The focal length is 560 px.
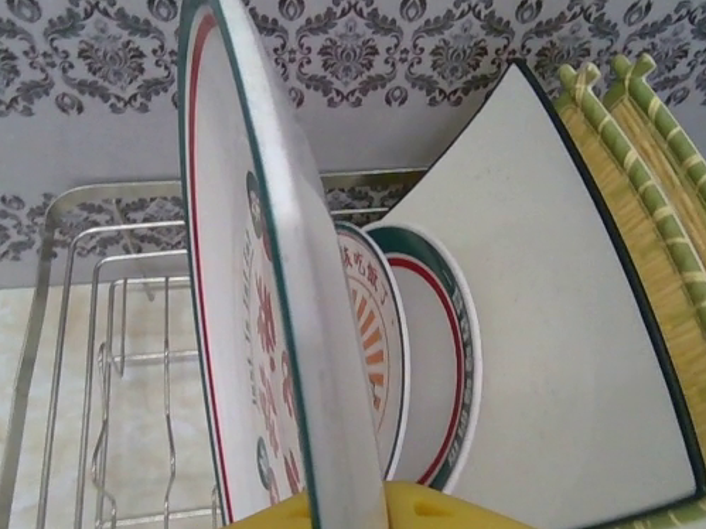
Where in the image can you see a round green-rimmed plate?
(275, 309)

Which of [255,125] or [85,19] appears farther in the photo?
[85,19]

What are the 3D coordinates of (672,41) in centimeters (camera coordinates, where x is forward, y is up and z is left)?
(31.2, 12.3, -17.7)

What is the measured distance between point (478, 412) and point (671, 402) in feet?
0.258

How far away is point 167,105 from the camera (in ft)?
1.014

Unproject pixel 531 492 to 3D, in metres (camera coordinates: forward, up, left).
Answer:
(0.237, -0.100, -0.078)

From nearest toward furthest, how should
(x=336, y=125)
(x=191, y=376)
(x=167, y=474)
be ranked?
(x=336, y=125)
(x=167, y=474)
(x=191, y=376)

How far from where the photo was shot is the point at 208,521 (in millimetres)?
355

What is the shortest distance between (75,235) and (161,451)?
162mm

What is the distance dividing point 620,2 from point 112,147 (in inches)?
11.27

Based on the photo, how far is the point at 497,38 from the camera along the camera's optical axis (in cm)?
29.8

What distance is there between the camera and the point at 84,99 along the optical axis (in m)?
0.298

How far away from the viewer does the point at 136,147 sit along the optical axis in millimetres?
331

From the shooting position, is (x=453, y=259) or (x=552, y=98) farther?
(x=552, y=98)

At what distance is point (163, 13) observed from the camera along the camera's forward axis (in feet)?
0.864

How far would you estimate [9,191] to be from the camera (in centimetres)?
34.6

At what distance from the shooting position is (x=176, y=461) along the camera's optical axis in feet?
1.224

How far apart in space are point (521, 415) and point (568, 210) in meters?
0.094
